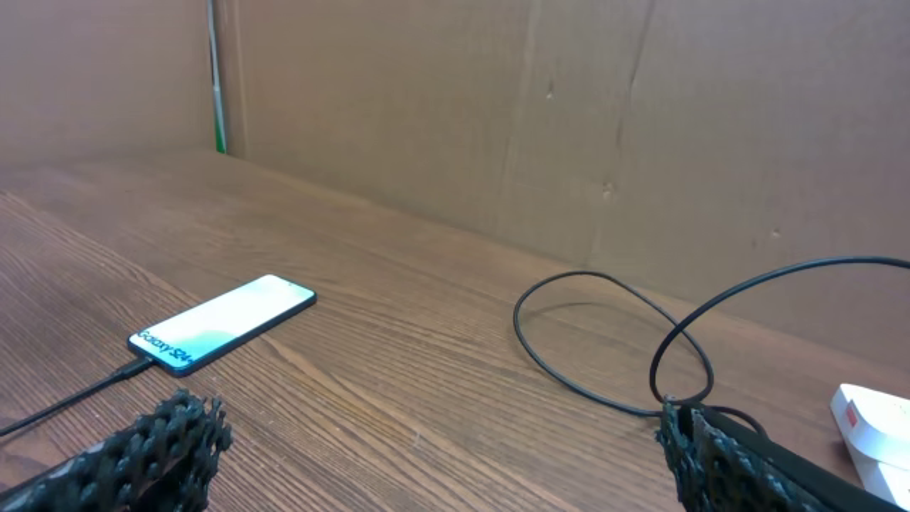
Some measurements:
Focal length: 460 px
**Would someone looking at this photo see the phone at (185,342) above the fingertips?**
Yes.

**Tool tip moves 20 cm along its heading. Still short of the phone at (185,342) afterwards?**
Yes.

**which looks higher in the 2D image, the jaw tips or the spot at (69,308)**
The spot at (69,308).

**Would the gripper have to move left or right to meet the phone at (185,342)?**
Left.

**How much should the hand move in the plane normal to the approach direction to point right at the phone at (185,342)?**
22.9 cm left; 16.1 cm down.

